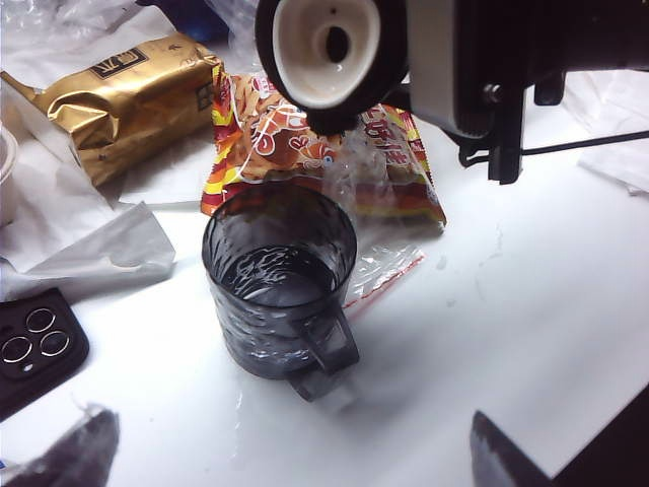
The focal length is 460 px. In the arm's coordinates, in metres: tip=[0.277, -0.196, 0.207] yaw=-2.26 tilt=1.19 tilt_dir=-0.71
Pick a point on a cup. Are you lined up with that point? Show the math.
Cup: pixel (278, 242)
Where the gripper would land, going straight down: below the picture
Offset right in the picture ~ -0.019 m
Offset up in the picture ~ 0.147 m
Picture right, in the arm's axes = (cos(yaw), sin(yaw)) = (cos(-2.26), sin(-2.26)) = (-0.636, -0.772)
Picture up, in the arm's axes = (-sin(yaw), cos(yaw)) = (0.772, -0.636)
Move = offset right * picture right + offset up * picture up = -0.019 * (-0.636, -0.772) + 0.147 * (0.772, -0.636) = (0.126, -0.079) m
Goal = tip + move = (0.277, -0.196) + (0.126, -0.079) = (0.403, -0.275) m
Length of the move = sqrt(0.126**2 + (-0.079)**2) = 0.149 m
Lined up (within 0.02 m)? 0.149 >= 0.02, so no
